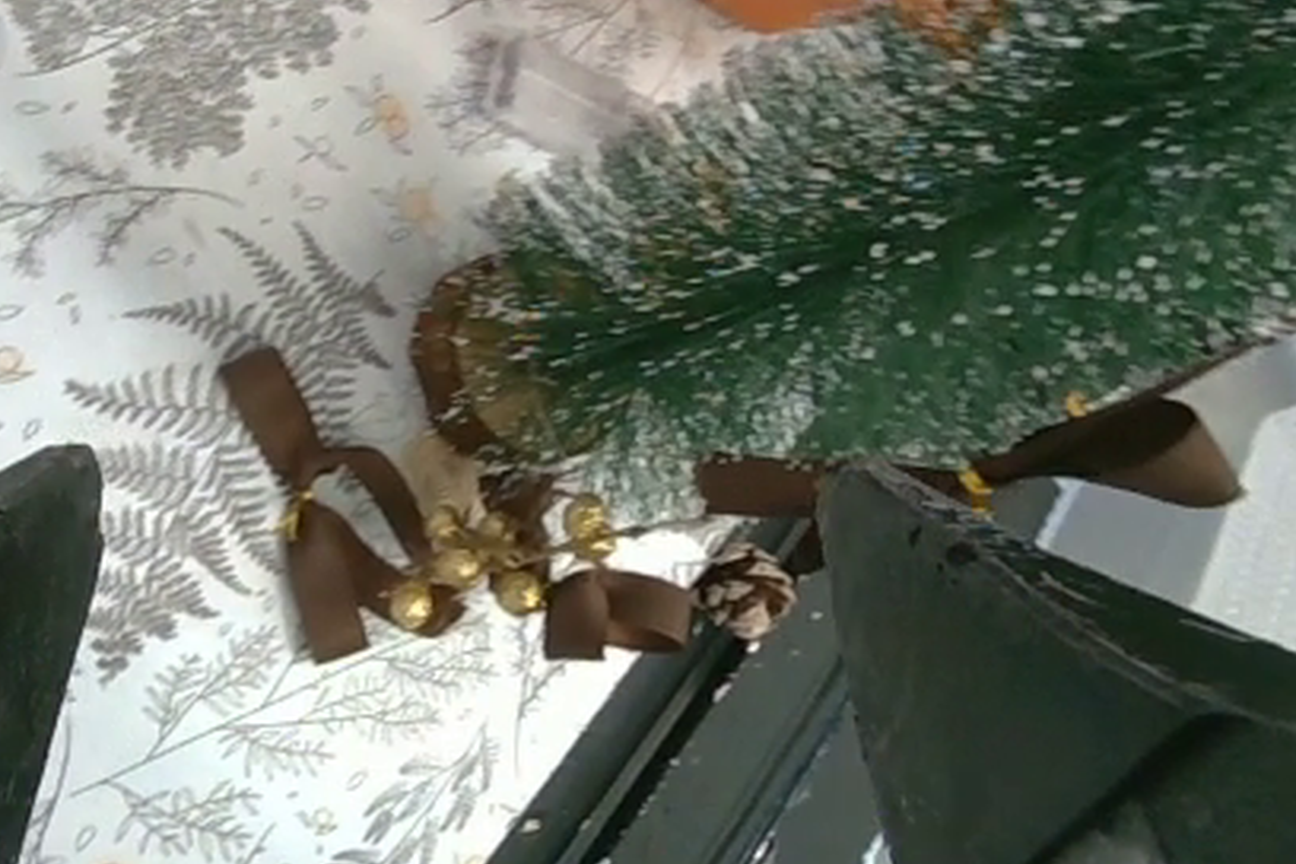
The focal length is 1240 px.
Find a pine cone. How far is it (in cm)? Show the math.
Location: (741, 592)
Edge pixels: (714, 562), (777, 625)
Apparent span = sqrt((777 - 714)^2 + (625 - 562)^2) = 89 px
Real span: about 3.7 cm
Distance from the camera = focal length * real span / apparent span = 1240 * 3.7 / 89 = 51.6 cm
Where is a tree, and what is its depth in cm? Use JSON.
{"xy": [1167, 100], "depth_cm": 19.3}
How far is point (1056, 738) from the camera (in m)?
0.090
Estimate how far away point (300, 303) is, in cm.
41.8
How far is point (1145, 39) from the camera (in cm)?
19.3
